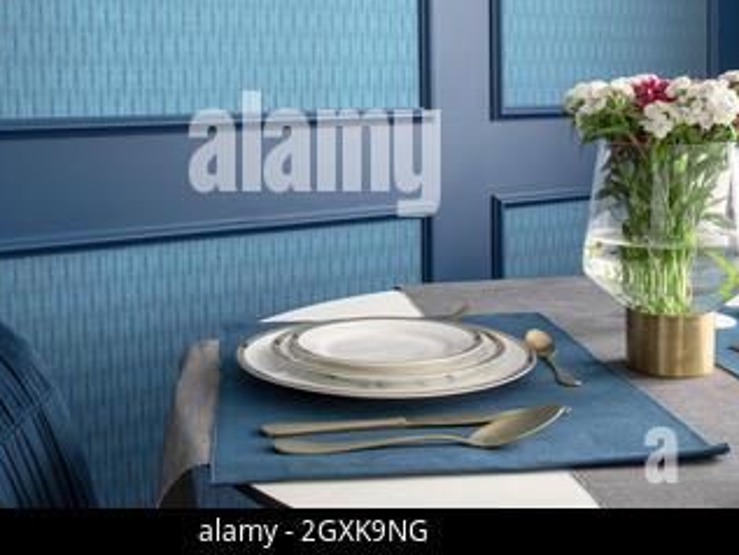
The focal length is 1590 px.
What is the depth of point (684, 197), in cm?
139.0
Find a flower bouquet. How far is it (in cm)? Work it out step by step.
Pixel: (674, 204)
Opposite edges: (663, 374), (684, 78)
Size in the image = √((684 − 663)² + (374 − 78)²) = 297 px
True size ≈ 26.2 cm
Distance from the camera = focal length × true size ÷ size in the image = 1590 × 26.2 ÷ 297 = 140.3 cm
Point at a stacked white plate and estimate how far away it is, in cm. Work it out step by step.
Pixel: (388, 357)
Opposite edges: (238, 357), (535, 360)
Size in the image = √((535 − 238)² + (360 − 357)²) = 297 px
True size ≈ 26.3 cm
Distance from the camera = focal length × true size ÷ size in the image = 1590 × 26.3 ÷ 297 = 140.8 cm
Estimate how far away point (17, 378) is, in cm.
145.3
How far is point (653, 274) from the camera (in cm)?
141.0
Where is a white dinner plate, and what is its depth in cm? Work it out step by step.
Pixel: (385, 385)
Opposite edges: (243, 369), (532, 369)
Size in the image = 532 − 243 = 289 px
True size ≈ 25.2 cm
Distance from the camera = focal length × true size ÷ size in the image = 1590 × 25.2 ÷ 289 = 138.6 cm
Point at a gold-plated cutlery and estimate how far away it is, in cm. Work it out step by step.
Pixel: (476, 439)
Opposite edges: (280, 453), (567, 411)
Size in the image = √((567 − 280)² + (453 − 411)²) = 290 px
True size ≈ 23.3 cm
Distance from the camera = focal length × true size ÷ size in the image = 1590 × 23.3 ÷ 290 = 127.7 cm
